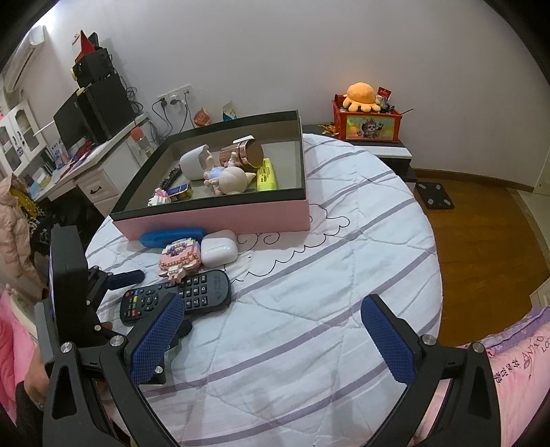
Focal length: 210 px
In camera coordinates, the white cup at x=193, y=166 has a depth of 31.2 cm.
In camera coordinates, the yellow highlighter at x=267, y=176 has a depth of 28.4 cm.
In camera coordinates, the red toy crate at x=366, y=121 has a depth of 81.9 cm.
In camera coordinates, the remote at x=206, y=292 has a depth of 20.1 cm.
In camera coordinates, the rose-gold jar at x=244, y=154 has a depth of 27.8 cm.
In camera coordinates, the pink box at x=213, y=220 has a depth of 23.6 cm.
